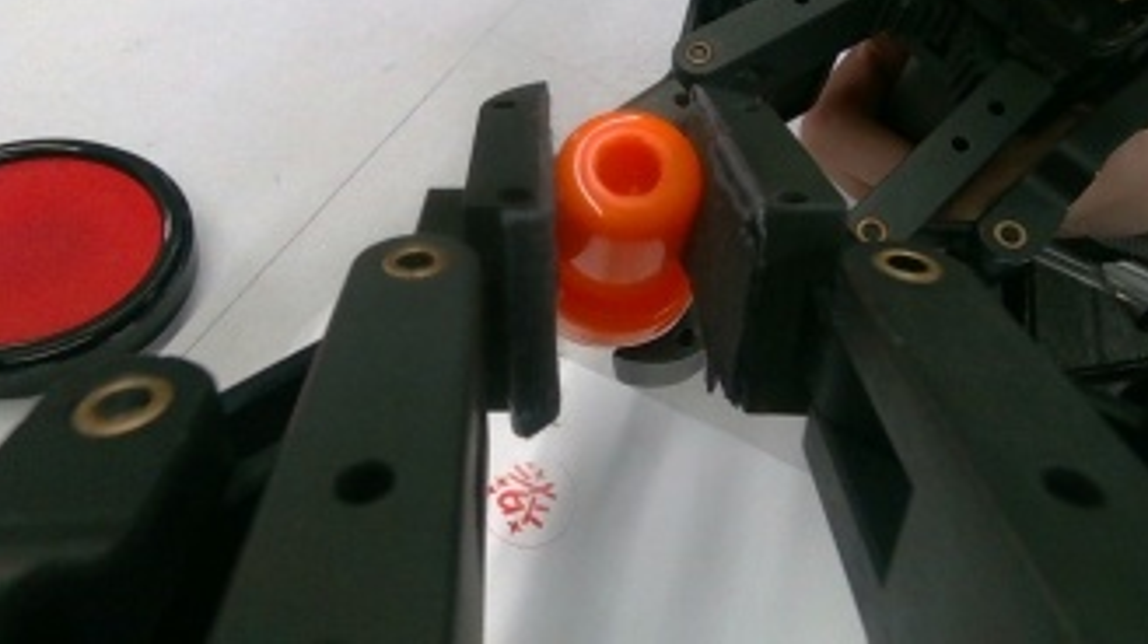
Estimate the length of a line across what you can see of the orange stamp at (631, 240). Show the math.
Actual size ≈ 3.2 cm
Opposite edges: (631, 113), (631, 344)
Apparent size = 344 − 113 = 231 px
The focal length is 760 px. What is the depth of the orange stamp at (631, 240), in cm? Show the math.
Depth = focal length × actual size / apparent size = 760 × 3.2 / 231 = 10.5 cm
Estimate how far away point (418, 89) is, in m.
0.257
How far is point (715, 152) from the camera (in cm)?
9.8
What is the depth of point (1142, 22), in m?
0.126
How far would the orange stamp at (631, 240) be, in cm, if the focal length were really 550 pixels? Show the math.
Depth = focal length × actual size / apparent size = 550 × 3.2 / 231 = 7.6 cm
